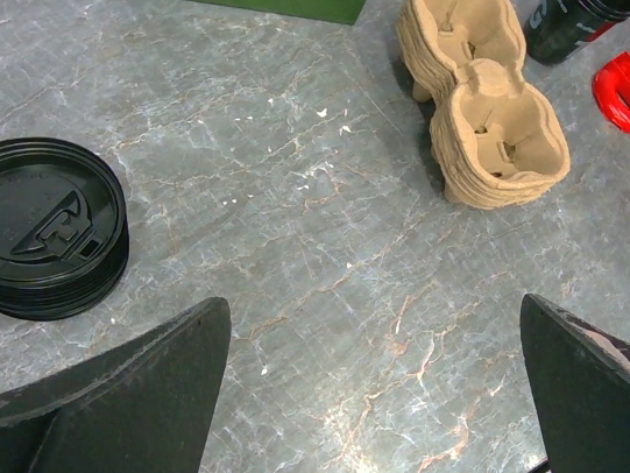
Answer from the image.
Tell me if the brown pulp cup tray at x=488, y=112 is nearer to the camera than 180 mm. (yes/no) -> No
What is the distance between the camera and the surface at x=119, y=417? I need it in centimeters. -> Approx. 9 cm
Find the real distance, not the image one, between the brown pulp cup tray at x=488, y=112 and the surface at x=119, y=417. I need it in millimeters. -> Approx. 413 mm
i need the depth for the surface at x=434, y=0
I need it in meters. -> Approx. 0.44 m
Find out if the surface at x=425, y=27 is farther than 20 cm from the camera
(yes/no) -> Yes
